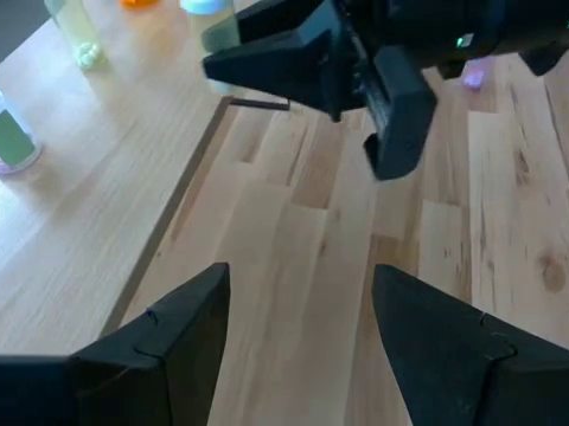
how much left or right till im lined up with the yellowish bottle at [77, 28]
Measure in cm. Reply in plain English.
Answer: 15.3cm left to line up with the yellowish bottle at [77, 28].
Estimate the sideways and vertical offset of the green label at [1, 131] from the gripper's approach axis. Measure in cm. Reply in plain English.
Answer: The alignment correction needed for the green label at [1, 131] in the end effector's frame is 16.0cm left and 2.8cm up.
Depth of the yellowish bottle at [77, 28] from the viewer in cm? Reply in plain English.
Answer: 27.4cm from the camera.
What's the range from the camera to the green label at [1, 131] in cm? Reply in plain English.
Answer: Maybe 20.9cm.
